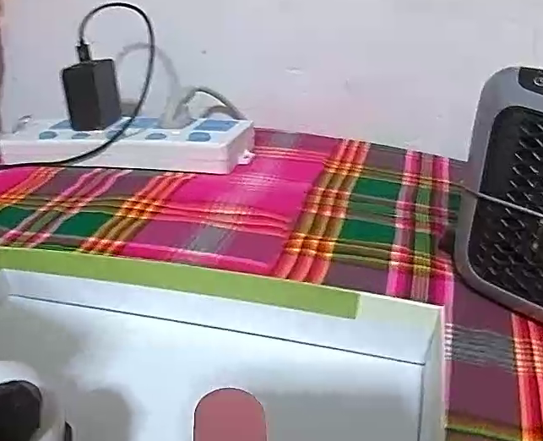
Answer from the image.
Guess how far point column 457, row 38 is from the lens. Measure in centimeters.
44.5 cm.
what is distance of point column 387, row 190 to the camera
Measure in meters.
0.415 m.
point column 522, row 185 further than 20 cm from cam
Yes.
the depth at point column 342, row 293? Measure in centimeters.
22.5 cm.
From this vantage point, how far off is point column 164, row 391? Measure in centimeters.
21.7 cm.
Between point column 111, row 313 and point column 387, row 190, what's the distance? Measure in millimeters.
244 mm.
